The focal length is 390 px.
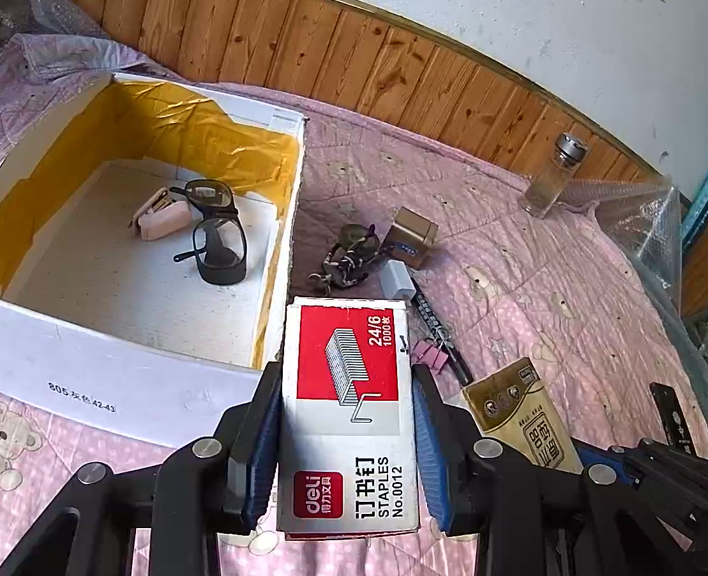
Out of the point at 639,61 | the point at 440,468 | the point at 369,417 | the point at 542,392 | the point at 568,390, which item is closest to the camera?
the point at 440,468

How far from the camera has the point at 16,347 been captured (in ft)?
0.490

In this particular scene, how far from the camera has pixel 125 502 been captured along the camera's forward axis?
0.212 feet

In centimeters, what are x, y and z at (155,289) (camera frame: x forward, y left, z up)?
(31.1, 17.2, -0.3)

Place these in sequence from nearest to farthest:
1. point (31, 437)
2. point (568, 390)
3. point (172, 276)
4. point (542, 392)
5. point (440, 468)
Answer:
point (440, 468) → point (542, 392) → point (31, 437) → point (172, 276) → point (568, 390)

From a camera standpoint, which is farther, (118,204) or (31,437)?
(118,204)

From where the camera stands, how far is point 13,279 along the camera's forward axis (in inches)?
9.22

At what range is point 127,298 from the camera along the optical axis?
29.3 cm

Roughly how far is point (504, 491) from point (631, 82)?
97.6 cm

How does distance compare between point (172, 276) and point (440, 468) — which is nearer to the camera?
point (440, 468)

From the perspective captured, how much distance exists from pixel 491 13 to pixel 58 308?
2.596 ft

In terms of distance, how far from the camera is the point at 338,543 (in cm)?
22.7

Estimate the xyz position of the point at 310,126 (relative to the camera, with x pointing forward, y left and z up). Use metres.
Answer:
(0.637, 0.075, 0.279)

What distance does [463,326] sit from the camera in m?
0.431

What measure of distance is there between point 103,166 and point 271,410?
0.419 m

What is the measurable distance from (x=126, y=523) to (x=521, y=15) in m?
0.842

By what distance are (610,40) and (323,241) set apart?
0.758 metres

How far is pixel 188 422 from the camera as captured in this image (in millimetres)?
202

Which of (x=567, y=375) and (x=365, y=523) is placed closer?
(x=365, y=523)

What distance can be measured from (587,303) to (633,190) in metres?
0.513

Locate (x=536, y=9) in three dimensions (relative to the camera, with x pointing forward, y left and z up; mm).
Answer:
(553, -355, 527)

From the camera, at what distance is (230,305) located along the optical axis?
0.333 meters

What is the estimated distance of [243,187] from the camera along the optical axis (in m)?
0.429
